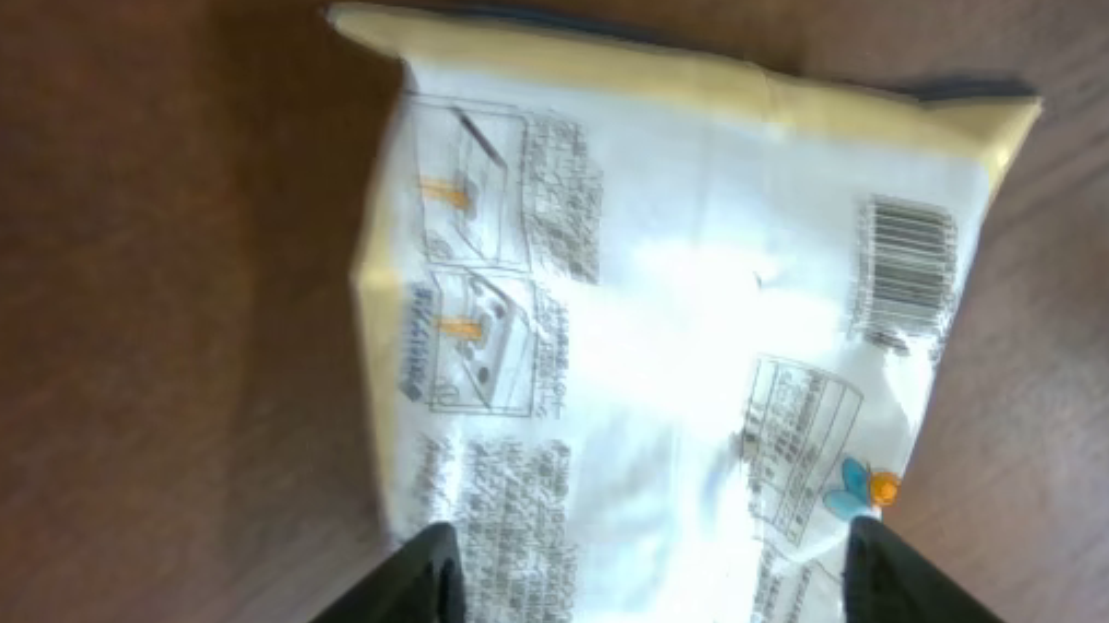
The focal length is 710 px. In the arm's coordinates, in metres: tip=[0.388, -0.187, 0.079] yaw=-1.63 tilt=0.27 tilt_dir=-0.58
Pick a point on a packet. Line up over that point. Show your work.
Packet: pixel (657, 307)
Spot straight below the gripper: (627, 448)
Error right in the picture ≈ 0.006 m
Error up in the picture ≈ 0.025 m
Picture right, in the arm's axes = (cos(yaw), sin(yaw)) = (cos(-1.63), sin(-1.63)) = (-0.059, -0.998)
Picture up, in the arm's axes = (-sin(yaw), cos(yaw)) = (0.998, -0.059)
Move = error right × picture right + error up × picture up = 0.006 × (-0.059, -0.998) + 0.025 × (0.998, -0.059) = (0.025, -0.007) m
New position = tip + move = (0.388, -0.187) + (0.025, -0.007) = (0.413, -0.194) m
Length of the move = √(0.025² + (-0.007)²) = 0.026 m
Lined up to begin with (within 0.02 m)? 0.026 ≥ 0.02, so no
